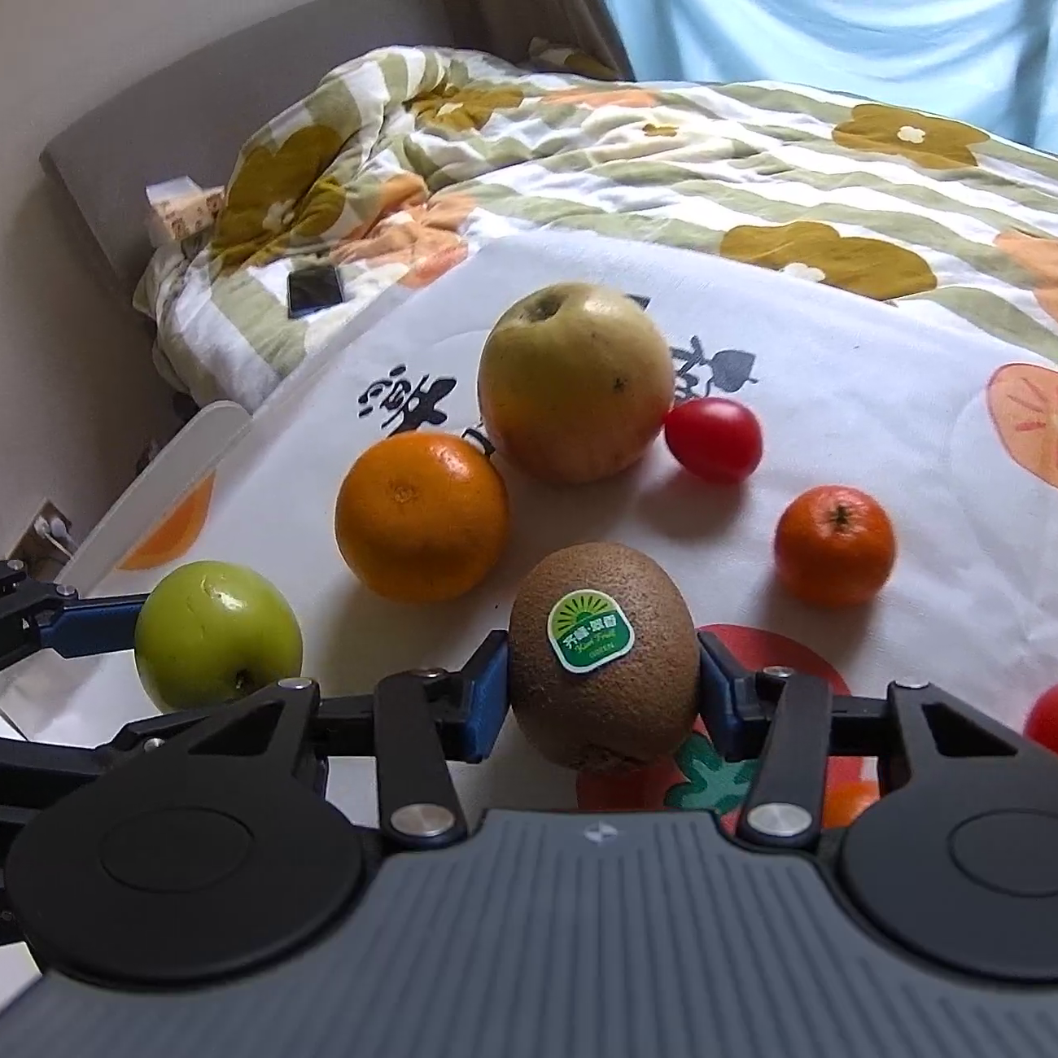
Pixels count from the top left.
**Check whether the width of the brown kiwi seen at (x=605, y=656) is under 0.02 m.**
no

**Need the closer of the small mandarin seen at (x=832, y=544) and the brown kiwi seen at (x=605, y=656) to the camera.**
the brown kiwi

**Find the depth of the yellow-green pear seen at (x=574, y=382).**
0.192 m

